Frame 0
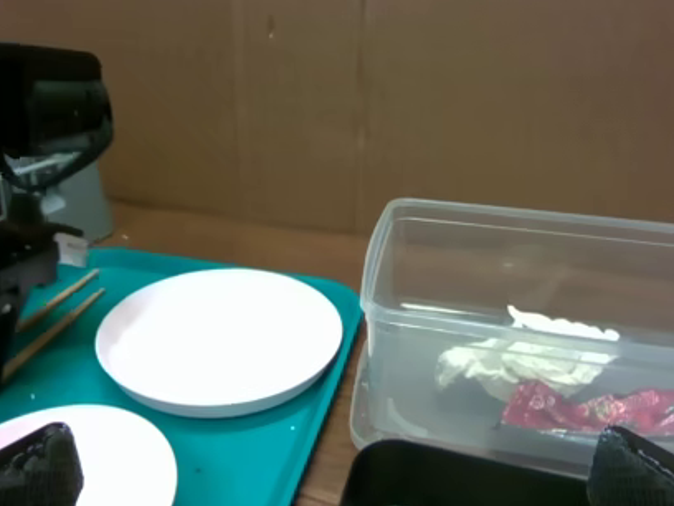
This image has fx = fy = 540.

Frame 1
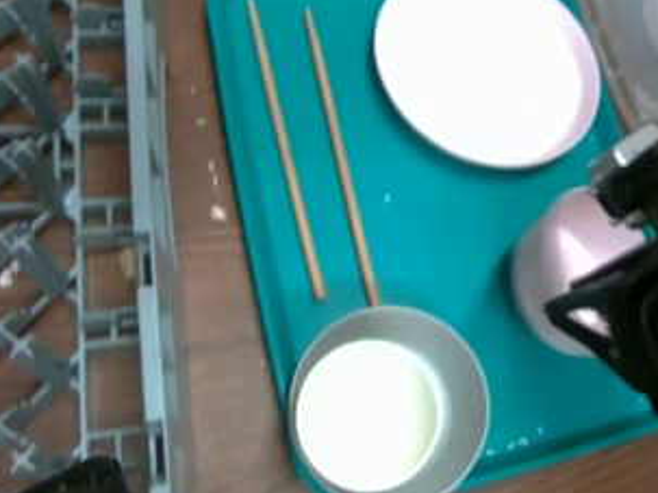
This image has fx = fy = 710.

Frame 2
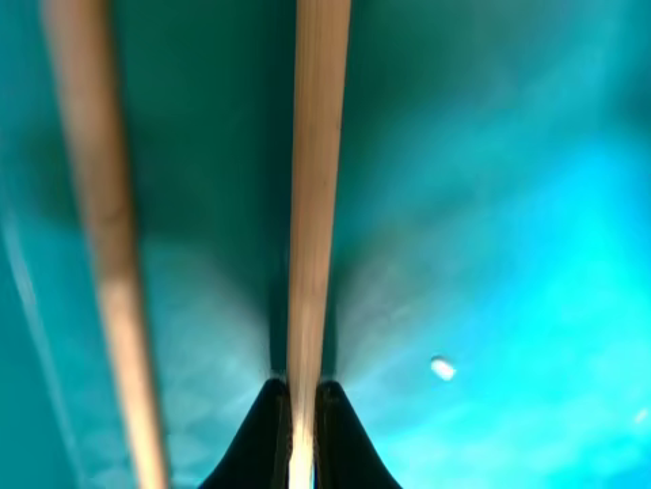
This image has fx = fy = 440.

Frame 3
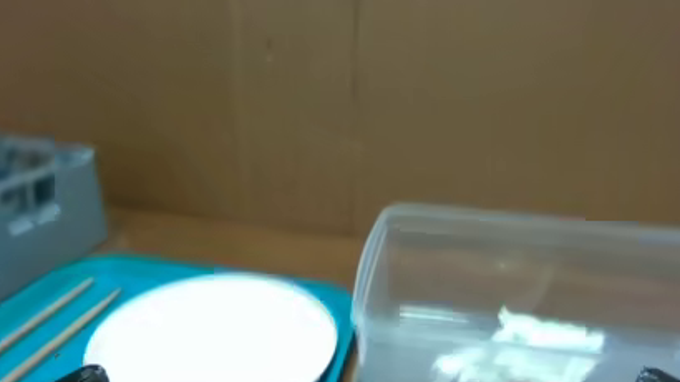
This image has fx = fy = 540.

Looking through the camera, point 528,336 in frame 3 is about 397 millimetres away.
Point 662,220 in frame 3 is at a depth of 557 millimetres.
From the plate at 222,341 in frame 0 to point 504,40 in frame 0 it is 387 millimetres.
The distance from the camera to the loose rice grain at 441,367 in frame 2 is 96 millimetres.
